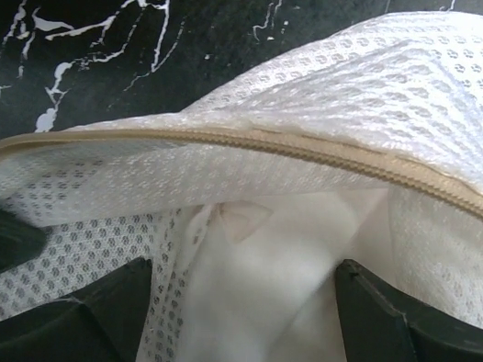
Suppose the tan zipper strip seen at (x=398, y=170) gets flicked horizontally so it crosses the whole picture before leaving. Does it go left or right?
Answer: Left
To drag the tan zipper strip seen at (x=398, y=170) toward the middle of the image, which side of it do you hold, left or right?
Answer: Left
